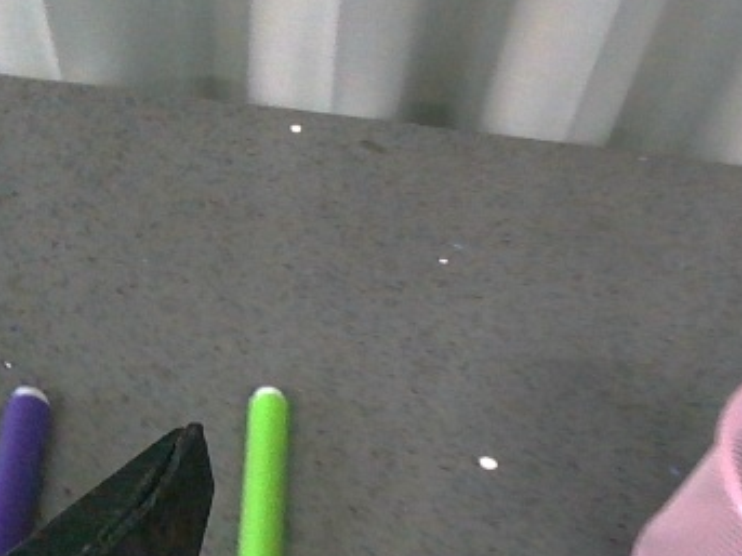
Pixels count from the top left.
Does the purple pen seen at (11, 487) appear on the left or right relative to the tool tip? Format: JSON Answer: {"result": "left"}
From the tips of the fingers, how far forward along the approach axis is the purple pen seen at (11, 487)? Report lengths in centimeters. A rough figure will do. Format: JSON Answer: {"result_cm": 16}
